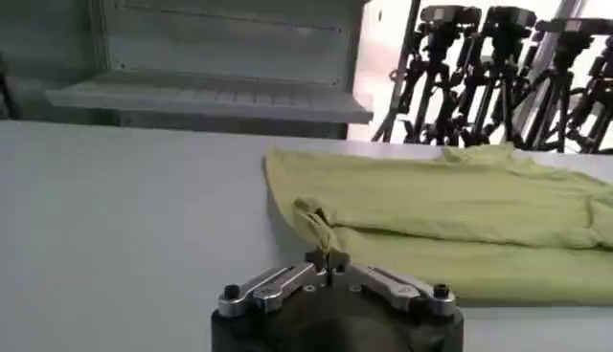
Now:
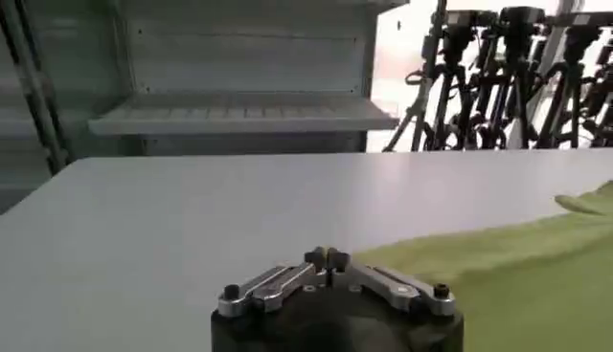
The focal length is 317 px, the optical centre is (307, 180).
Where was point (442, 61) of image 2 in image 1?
[427, 58]
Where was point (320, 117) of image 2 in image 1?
[292, 105]
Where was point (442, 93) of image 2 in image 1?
[425, 91]
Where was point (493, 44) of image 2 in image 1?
[476, 43]
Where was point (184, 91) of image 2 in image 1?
[160, 71]
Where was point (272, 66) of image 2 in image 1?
[253, 52]
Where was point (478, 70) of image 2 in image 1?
[460, 69]
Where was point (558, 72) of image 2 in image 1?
[547, 79]
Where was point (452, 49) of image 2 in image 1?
[436, 45]
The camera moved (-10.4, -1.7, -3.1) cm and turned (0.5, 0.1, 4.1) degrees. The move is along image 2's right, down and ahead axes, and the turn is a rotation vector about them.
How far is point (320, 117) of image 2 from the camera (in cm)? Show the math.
Same point in image 1: (292, 105)
Lens distortion: small
Without the rotation = (292, 105) rotated by (-0.5, -0.1, -4.1) degrees = (286, 109)
Shift in x = 286 - 320 = -34 px
Pixels from centre = 286 - 307 = -21 px
Depth = (focal length * move right - pixels from centre * move ahead) / shift = (317 * (-10.4) - (-21) * (-3.1)) / (-34) = (-3296.8 - 65.1) / (-34) = -3361.9 / (-34) = 98.9 cm
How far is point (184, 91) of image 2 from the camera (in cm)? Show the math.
Same point in image 1: (160, 71)
Lens distortion: small
Without the rotation = (160, 71) rotated by (-0.5, -0.1, -4.1) degrees = (152, 85)
Shift in x = 152 - 184 = -32 px
Pixels from centre = 152 - 307 = -155 px
Depth = (focal length * move right - pixels from centre * move ahead) / shift = (317 * (-10.4) - (-155) * (-3.1)) / (-32) = (-3296.8 - 480.5) / (-32) = -3777.3 / (-32) = 118.0 cm
